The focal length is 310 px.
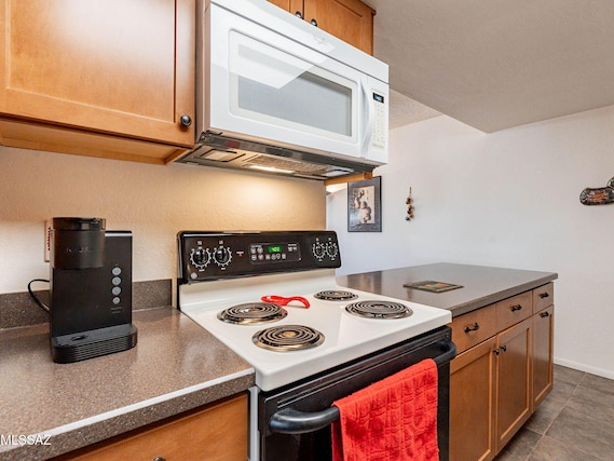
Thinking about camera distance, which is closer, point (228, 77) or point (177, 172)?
point (228, 77)

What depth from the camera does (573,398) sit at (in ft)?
7.28

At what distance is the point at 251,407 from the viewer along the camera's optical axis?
2.13 ft

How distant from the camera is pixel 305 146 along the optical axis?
40.0 inches

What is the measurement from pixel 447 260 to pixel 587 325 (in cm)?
123

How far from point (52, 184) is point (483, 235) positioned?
3396mm

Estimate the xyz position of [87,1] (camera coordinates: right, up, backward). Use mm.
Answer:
(-518, 540, -722)

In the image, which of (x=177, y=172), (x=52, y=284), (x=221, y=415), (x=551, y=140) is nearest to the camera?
(x=221, y=415)

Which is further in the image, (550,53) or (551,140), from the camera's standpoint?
(551,140)

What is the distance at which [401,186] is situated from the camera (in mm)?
3881

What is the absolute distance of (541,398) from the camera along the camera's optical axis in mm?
1931

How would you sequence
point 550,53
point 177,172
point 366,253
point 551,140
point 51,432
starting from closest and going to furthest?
point 51,432 → point 177,172 → point 550,53 → point 551,140 → point 366,253

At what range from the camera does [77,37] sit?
711 millimetres

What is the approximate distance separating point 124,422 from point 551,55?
2412 mm

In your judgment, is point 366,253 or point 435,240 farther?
point 366,253

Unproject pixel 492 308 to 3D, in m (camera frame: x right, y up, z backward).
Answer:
(0.84, -0.35, -1.42)

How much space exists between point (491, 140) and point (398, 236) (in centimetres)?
144

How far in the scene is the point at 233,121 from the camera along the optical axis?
852 millimetres

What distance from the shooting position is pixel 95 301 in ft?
2.56

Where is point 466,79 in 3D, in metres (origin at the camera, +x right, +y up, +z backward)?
(1.02, 0.97, -2.01)

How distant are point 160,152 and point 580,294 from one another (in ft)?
10.9

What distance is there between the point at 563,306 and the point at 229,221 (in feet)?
9.93

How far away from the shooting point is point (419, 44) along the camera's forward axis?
164 cm
